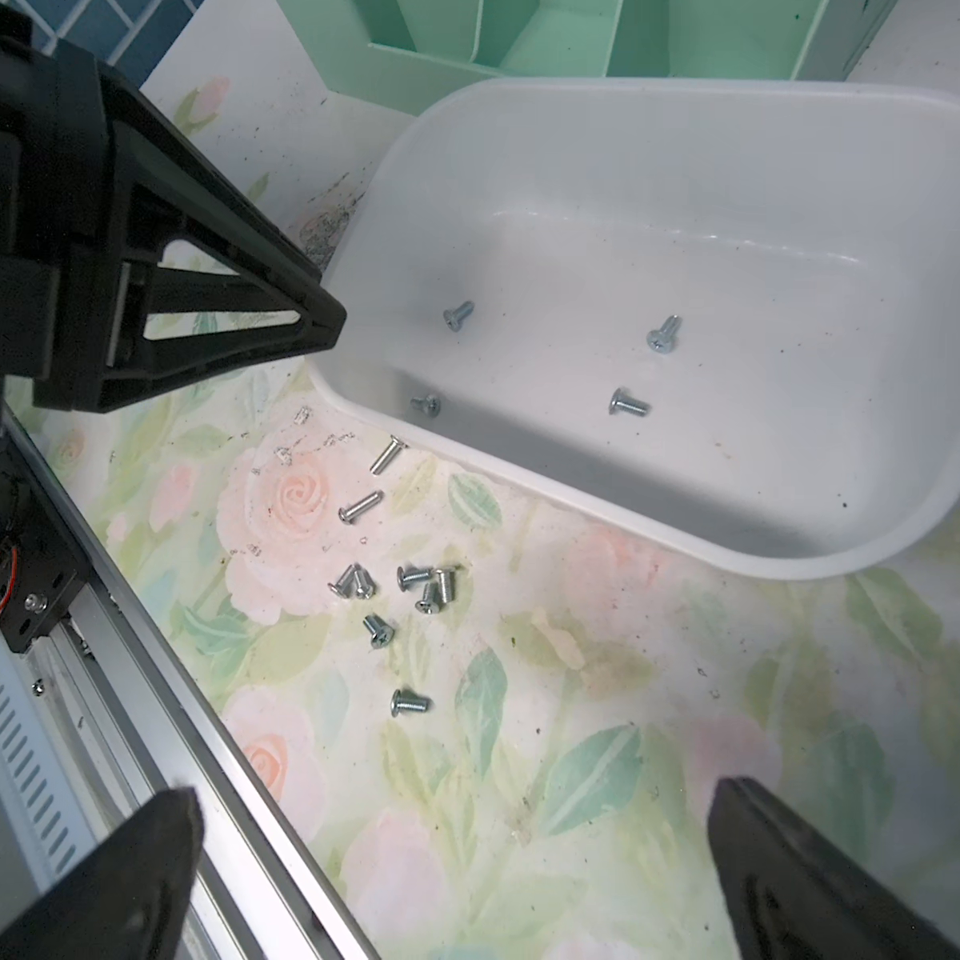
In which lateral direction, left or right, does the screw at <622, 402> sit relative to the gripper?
I'm going with right.
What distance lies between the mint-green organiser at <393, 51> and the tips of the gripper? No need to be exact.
That's about 38 cm.
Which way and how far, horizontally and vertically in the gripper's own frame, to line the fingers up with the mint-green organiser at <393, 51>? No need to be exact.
You'd move 3 cm to the left and 16 cm up.
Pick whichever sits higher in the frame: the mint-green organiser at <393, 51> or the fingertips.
The mint-green organiser at <393, 51> is higher in the frame.
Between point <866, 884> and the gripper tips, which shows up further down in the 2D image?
In the 2D image, point <866, 884> appears further down.
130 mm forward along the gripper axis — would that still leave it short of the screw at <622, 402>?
yes
